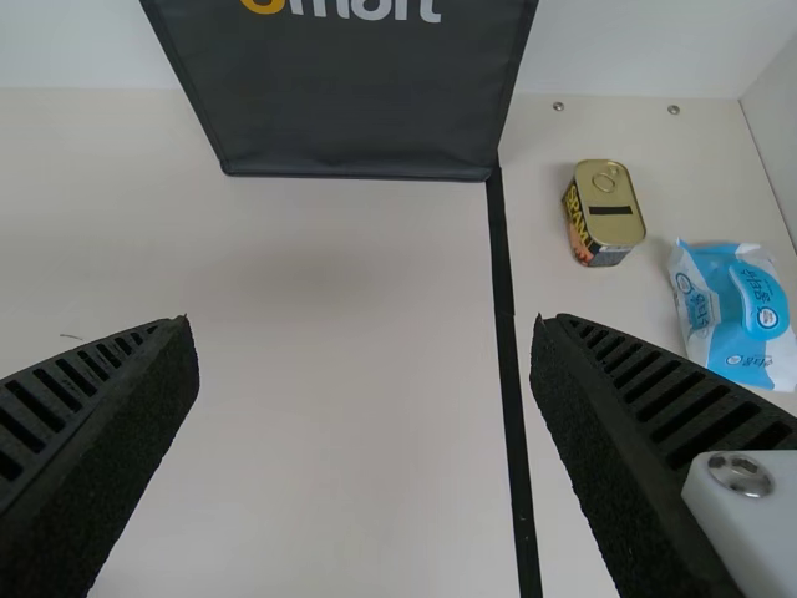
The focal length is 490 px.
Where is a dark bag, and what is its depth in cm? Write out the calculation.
Location: (305, 87)
Opposite edges: (186, 90), (512, 90)
Size in pixels = 512 − 186 = 326 px
True size ≈ 29.5 cm
Distance from the camera = focal length × true size ÷ size in pixels = 490 × 29.5 ÷ 326 = 44.3 cm
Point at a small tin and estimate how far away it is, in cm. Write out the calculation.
Location: (602, 208)
Opposite edges: (585, 161), (616, 263)
Size in pixels = √((616 − 585)² + (263 − 161)²) = 107 px
True size ≈ 10.8 cm
Distance from the camera = focal length × true size ÷ size in pixels = 490 × 10.8 ÷ 107 = 49.5 cm
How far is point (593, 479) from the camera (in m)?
0.081
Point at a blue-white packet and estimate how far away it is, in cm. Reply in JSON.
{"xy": [731, 304], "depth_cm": 41.5}
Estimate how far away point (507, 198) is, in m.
0.533
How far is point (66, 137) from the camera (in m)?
0.561
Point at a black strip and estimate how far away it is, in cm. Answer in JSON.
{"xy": [507, 330], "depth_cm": 46.7}
